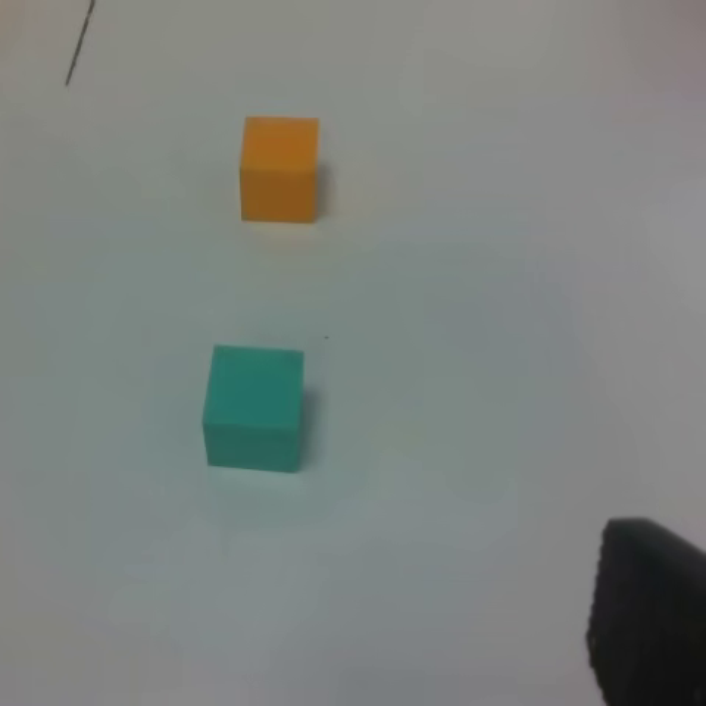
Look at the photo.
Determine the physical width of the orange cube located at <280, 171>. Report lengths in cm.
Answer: 3.9 cm
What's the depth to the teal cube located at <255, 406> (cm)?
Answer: 37.0 cm
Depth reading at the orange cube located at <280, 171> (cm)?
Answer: 45.5 cm
